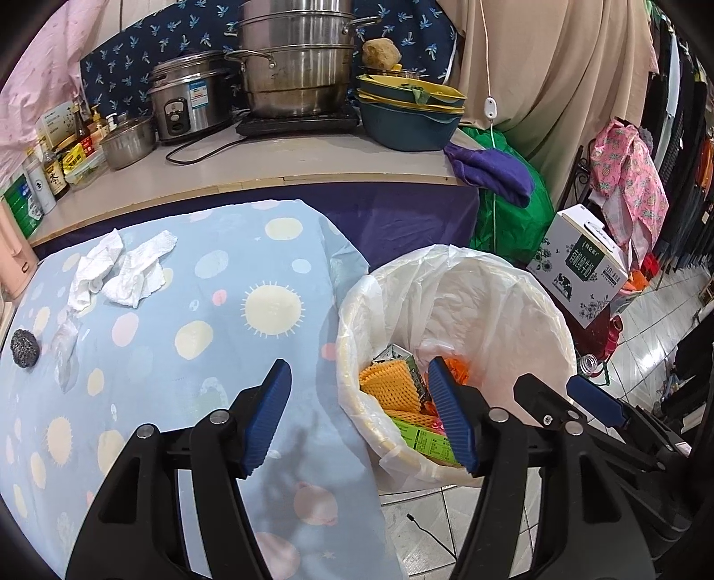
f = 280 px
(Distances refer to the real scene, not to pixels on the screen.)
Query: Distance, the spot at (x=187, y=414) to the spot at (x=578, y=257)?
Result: 844 millimeters.
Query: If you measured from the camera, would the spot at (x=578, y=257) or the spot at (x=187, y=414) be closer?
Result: The spot at (x=187, y=414).
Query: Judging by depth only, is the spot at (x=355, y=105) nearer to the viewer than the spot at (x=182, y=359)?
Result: No.
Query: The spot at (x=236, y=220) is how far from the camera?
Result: 371 millimeters.
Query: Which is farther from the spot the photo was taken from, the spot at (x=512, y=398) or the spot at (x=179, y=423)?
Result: The spot at (x=512, y=398).
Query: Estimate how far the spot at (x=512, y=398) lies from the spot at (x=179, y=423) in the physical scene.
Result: 382 millimeters.
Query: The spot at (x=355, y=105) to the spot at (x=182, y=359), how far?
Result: 728 millimeters.
